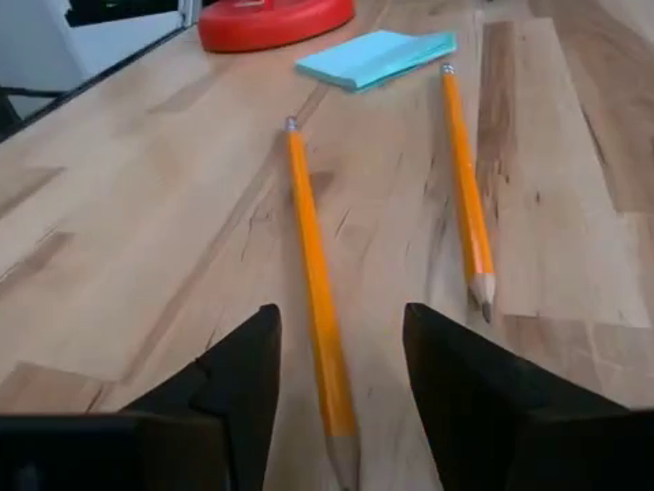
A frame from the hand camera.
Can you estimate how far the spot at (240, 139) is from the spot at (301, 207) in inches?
The straight-line distance between the spot at (301, 207) and the spot at (240, 139) is 3.9in.
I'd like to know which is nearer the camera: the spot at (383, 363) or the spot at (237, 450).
Between the spot at (383, 363) and the spot at (237, 450), the lens is nearest to the spot at (237, 450).
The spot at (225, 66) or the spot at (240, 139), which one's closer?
In the comparison between the spot at (240, 139) and the spot at (225, 66), the closer to the camera is the spot at (240, 139).
